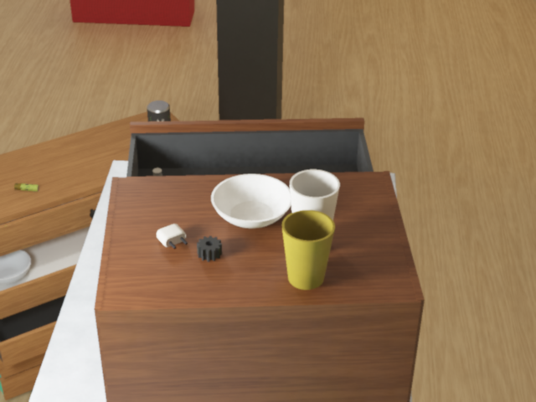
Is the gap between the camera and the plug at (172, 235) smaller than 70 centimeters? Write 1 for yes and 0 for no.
0
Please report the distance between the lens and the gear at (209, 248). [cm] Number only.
138
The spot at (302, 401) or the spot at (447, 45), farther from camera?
spot at (447, 45)
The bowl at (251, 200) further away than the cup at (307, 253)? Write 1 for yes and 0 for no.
1
